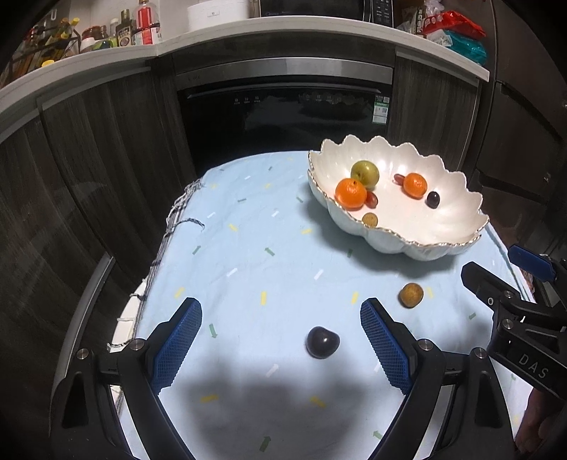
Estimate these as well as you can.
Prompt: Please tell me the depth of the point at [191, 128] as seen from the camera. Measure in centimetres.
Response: 54.4 centimeters

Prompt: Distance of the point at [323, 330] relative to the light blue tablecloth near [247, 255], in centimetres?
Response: 12.9 centimeters

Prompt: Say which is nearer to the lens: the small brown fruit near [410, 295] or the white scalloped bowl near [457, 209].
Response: The small brown fruit

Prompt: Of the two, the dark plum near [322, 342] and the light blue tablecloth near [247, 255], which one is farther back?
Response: The light blue tablecloth

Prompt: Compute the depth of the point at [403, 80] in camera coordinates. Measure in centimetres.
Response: 39.4 centimeters

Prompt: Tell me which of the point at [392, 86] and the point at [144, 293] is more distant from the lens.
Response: The point at [392, 86]

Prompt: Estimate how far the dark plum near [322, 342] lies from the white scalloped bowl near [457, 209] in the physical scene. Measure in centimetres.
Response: 30.4 centimeters

